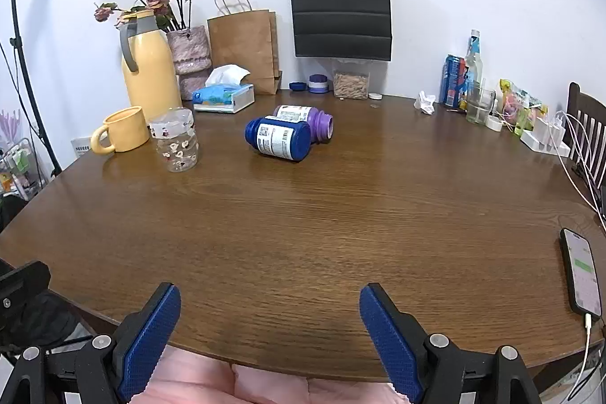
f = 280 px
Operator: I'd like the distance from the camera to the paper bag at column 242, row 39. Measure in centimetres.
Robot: approx. 68.5 centimetres
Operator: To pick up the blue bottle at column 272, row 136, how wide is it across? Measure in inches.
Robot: approx. 2.2 inches
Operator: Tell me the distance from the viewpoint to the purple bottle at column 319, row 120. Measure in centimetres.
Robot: approx. 43.6 centimetres
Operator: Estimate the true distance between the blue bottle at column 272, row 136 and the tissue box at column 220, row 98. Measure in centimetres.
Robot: approx. 30.2 centimetres
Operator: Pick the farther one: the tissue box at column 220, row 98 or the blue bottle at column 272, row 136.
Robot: the tissue box
